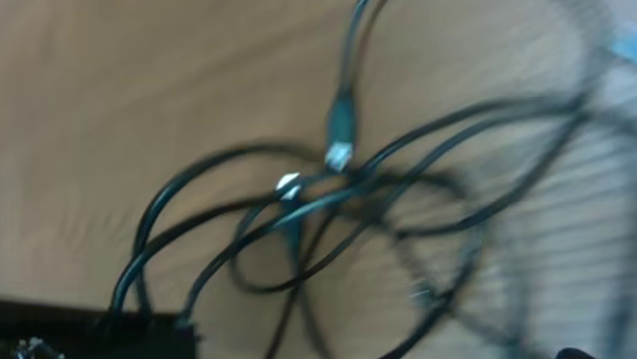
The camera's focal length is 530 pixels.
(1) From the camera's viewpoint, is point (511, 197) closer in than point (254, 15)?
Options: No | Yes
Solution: Yes
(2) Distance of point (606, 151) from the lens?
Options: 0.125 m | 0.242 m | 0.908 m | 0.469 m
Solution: 0.242 m
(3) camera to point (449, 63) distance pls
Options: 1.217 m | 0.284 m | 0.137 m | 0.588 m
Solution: 0.284 m
